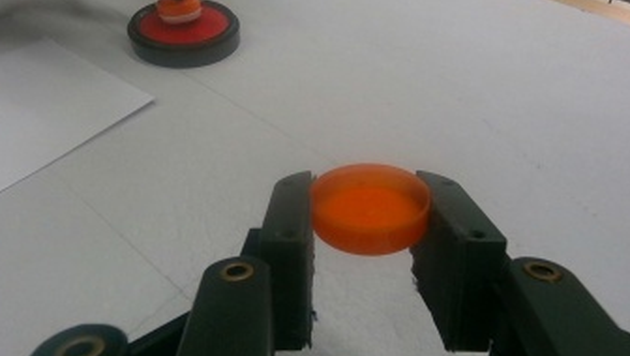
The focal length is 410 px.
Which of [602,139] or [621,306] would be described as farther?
[602,139]

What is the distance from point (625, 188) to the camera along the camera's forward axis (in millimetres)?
199

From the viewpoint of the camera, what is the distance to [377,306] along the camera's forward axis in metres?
0.150

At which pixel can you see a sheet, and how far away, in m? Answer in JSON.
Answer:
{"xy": [6, 118], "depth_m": 0.210}

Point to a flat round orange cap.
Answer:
[372,216]

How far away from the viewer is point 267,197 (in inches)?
7.20

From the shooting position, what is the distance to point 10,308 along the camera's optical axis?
144 millimetres

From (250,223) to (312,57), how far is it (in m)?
0.138

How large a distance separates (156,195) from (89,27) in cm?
16.7

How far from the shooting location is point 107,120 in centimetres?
21.3

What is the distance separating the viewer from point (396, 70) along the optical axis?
0.262m

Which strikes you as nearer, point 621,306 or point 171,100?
point 621,306

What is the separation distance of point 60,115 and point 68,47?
2.74 inches

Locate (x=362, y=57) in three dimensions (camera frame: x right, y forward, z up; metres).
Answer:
(0.032, 0.270, 0.080)

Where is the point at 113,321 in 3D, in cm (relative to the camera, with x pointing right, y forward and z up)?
(-7.0, 14.2, -5.0)

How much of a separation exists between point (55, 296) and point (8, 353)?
2.1 centimetres

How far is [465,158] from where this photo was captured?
0.208 meters

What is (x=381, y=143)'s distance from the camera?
212mm

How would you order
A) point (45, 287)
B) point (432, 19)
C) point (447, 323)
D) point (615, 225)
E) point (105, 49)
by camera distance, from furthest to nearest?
1. point (432, 19)
2. point (105, 49)
3. point (615, 225)
4. point (45, 287)
5. point (447, 323)
